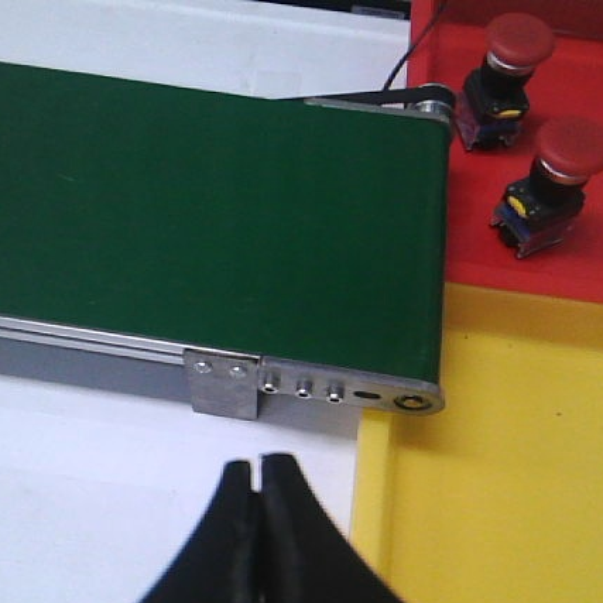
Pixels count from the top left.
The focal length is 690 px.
**Question:** how far to the red button cap @ (520, 38) from the fingertips
(in cm) Reply in plain English.
**Answer:** 36 centimetres.

**Question:** how far to the yellow tray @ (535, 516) from the fingertips
(in cm) Reply in plain English.
**Answer:** 26 centimetres.

